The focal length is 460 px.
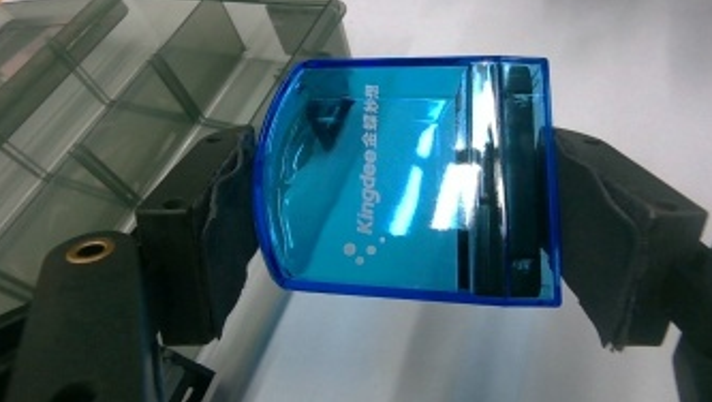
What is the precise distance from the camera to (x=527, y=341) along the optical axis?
0.139 m

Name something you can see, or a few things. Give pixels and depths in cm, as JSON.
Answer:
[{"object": "blue case", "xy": [409, 180], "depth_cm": 9.5}]

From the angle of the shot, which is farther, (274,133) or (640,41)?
(640,41)

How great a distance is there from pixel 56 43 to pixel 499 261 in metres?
0.223

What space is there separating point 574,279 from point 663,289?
0.054 feet

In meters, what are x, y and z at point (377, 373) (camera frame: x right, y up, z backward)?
(0.007, -0.052, -0.144)

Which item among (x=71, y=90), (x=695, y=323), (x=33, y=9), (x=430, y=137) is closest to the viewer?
(x=695, y=323)

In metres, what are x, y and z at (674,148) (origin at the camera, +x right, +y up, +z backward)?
(0.114, 0.019, -0.161)

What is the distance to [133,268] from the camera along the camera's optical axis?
70mm

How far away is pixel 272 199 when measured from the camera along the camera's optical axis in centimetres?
9.8

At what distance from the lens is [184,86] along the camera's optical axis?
0.669ft

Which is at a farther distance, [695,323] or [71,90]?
[71,90]

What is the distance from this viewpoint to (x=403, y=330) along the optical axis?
0.488ft

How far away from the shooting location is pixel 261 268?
6.75 inches

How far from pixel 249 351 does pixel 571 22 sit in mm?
194

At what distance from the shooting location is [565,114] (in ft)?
0.587

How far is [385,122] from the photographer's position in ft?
0.322

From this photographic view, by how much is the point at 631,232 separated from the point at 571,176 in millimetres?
17
